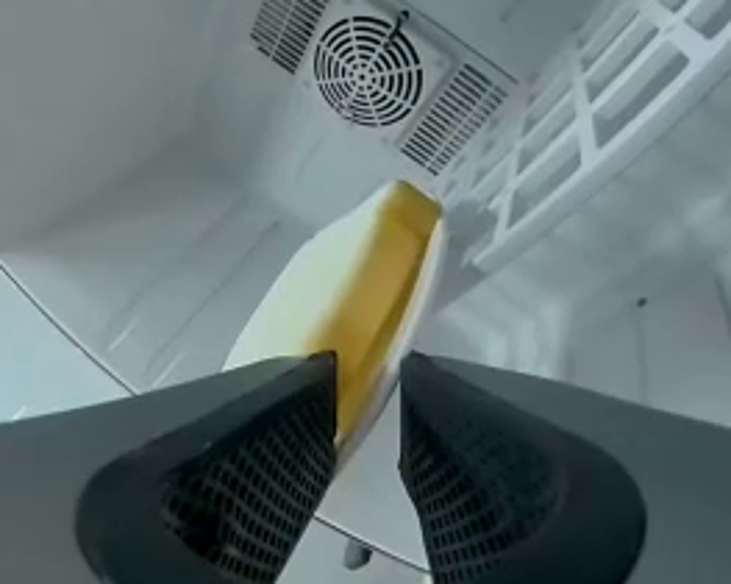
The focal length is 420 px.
Guess how far the fan grille at <365, 62> is from the lens. (in centimeters) No need to be exact. Number only.
Answer:
24
Please give distance of the fan grille at <365, 62> from the spot at pixel <187, 93>. (in centimeters) No need to be exact. Number only.
Answer:
17
How far from the camera would you say the spot at pixel <368, 43> is? (in centimeters) No need to be exact. Number only.
Answer:
24
From where this photo was taken, how far away is the spot at pixel <576, 346>? (in centimeters) No need to be exact. Number only.
Answer:
32
Looking at this photo, what's the depth of the spot at pixel <168, 1>? (in centimeters) No need to be exact. Number only.
Answer:
21
Please estimate how far the spot at pixel <168, 1> lies from the spot at pixel <368, 43>. (in centimeters) No need to be exact. Number only.
Answer:
14
How far is the spot at pixel <187, 93> from me, looking through this camera? (in centimeters) No need to be exact. Number only.
Answer:
32
Estimate, in the real 3D scene, the distance from the spot at pixel <576, 346> to the spot at pixel <582, 304>. (in centimeters) No need to be exact. Number only.
Answer:
4
